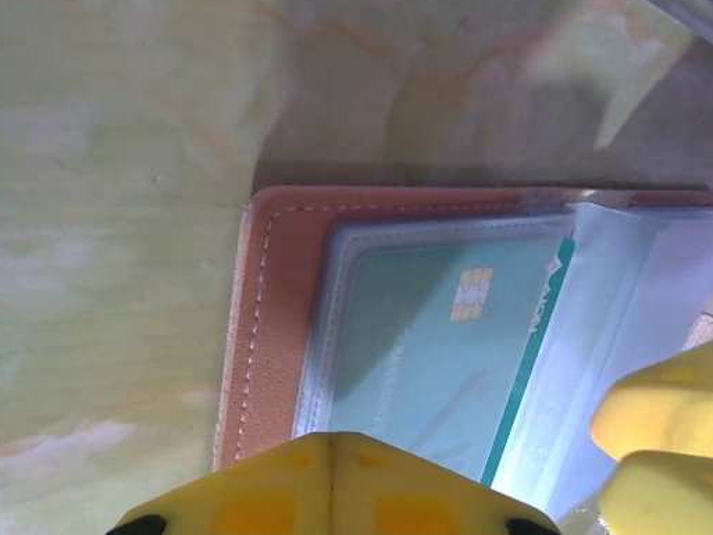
From the camera's viewpoint, the closer of the teal credit card seen at [438, 348] and pixel [512, 413] is the teal credit card seen at [438, 348].
From the camera's viewpoint, the closer of the brown wallet seen at [268, 341] and pixel [667, 320] is the brown wallet seen at [268, 341].
From the camera's viewpoint, the closer of pixel [224, 192] and pixel [482, 324] is pixel [224, 192].
From the camera's viewpoint, the closer of pixel [149, 389] and pixel [546, 389] is pixel [149, 389].
Looking through the camera, pixel [157, 475] is about 95 mm away.
The direct distance between the brown wallet seen at [268, 341] and pixel [512, 413] works out to 72 mm.
The vector from pixel [149, 389] to the teal credit card seen at [438, 348] has a length of 53 mm.
